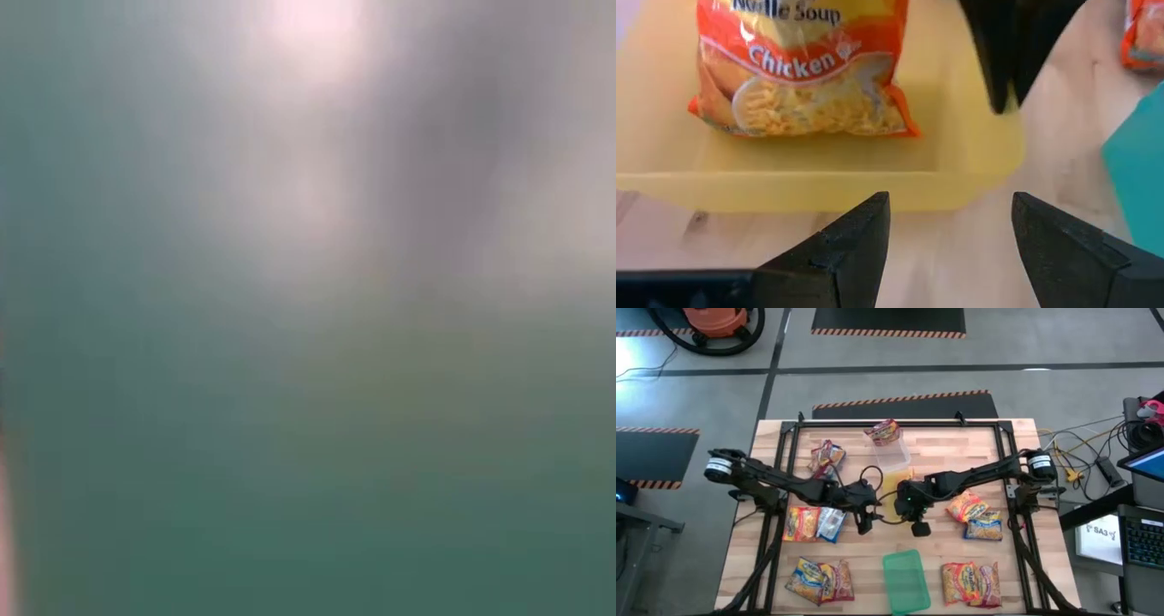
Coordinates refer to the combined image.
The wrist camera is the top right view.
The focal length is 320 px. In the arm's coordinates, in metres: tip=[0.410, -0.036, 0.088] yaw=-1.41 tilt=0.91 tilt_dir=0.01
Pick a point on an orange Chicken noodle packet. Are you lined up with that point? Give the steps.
Orange Chicken noodle packet: pixel (798, 60)
Where the gripper would land if it went straight down: (912, 260)
Offset right in the picture ≈ -0.069 m
Offset up in the picture ≈ 0.081 m
Picture right, in the arm's axes = (cos(yaw), sin(yaw)) = (cos(-1.41), sin(-1.41)) = (0.160, -0.987)
Picture up, in the arm's axes = (-sin(yaw), cos(yaw)) = (0.987, 0.160)
Move = offset right × picture right + offset up × picture up = -0.069 × (0.160, -0.987) + 0.081 × (0.987, 0.160) = (0.069, 0.081) m
New position = tip + move = (0.410, -0.036) + (0.069, 0.081) = (0.479, 0.045) m
Distance to move = √(0.069² + 0.081²) = 0.106 m
Lined up (within 0.02 m)? 0.106 ≥ 0.02, so no
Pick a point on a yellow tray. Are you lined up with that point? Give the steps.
Yellow tray: pixel (949, 118)
Where the gripper would land if it went straight down: (912, 260)
Offset right in the picture ≈ 0.026 m
Offset up in the picture ≈ 0.103 m
Picture right, in the arm's axes = (cos(yaw), sin(yaw)) = (cos(-1.41), sin(-1.41)) = (0.160, -0.987)
Picture up, in the arm's axes = (-sin(yaw), cos(yaw)) = (0.987, 0.160)
Move = offset right × picture right + offset up × picture up = 0.026 × (0.160, -0.987) + 0.103 × (0.987, 0.160) = (0.106, -0.009) m
New position = tip + move = (0.410, -0.036) + (0.106, -0.009) = (0.516, -0.045) m
Distance to move = √(0.106² + (-0.009)²) = 0.106 m
Lined up (within 0.02 m)? 0.106 ≥ 0.02, so no
